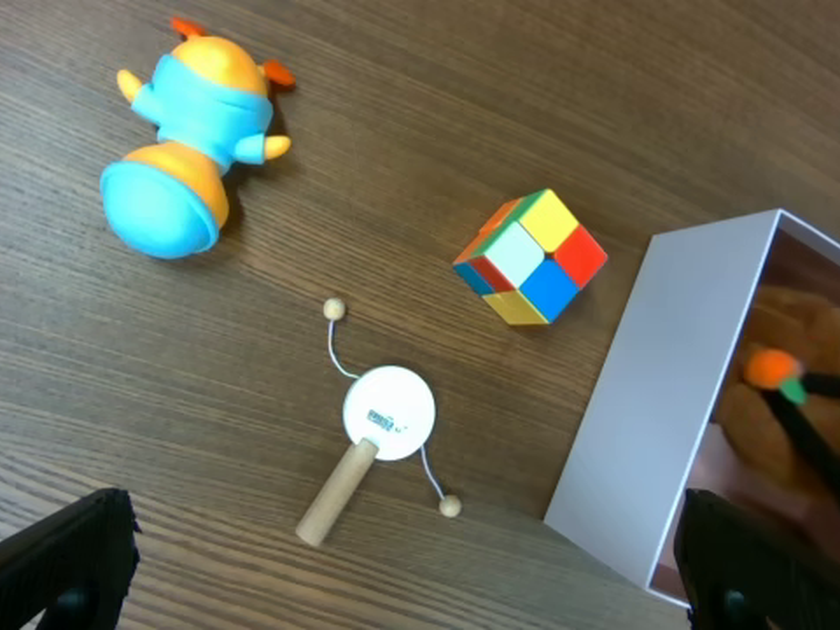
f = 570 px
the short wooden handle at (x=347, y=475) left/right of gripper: left
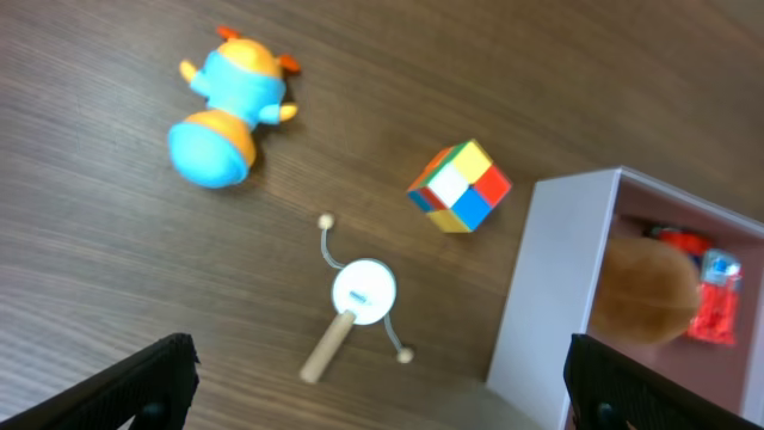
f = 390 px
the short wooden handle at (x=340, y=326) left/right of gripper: left
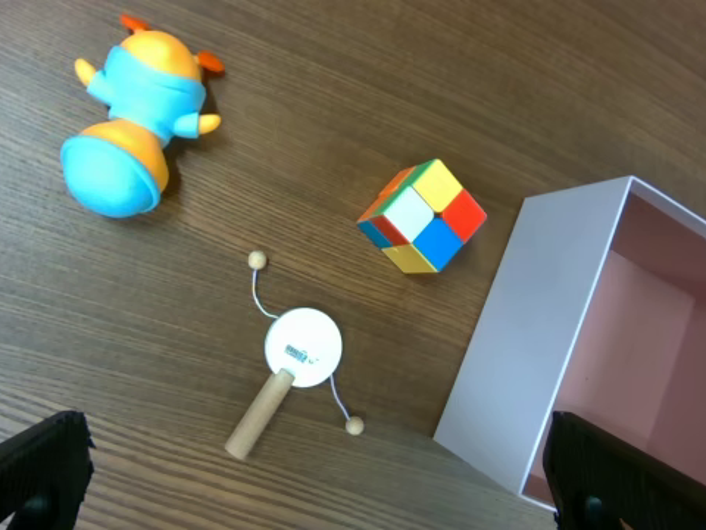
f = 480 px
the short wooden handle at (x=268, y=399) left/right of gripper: left
